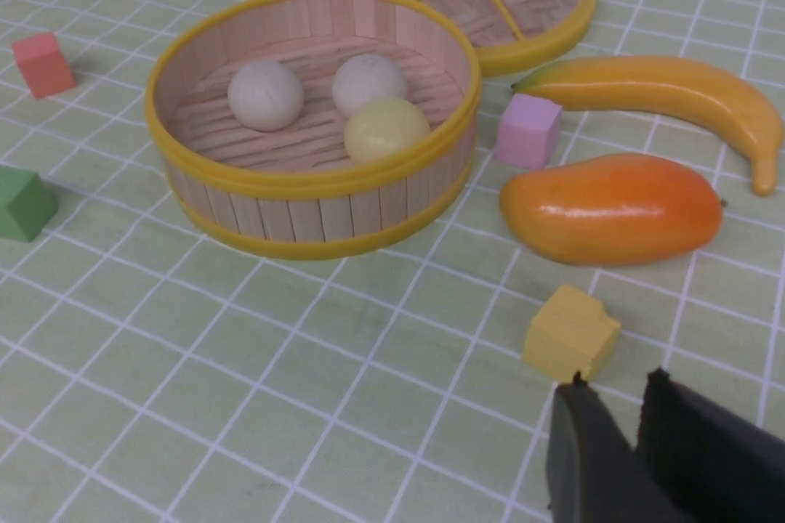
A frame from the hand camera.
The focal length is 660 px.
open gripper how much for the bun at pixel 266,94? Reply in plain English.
I'd put it at 5.3 cm.
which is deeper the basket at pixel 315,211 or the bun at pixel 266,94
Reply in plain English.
The bun sits farther back.
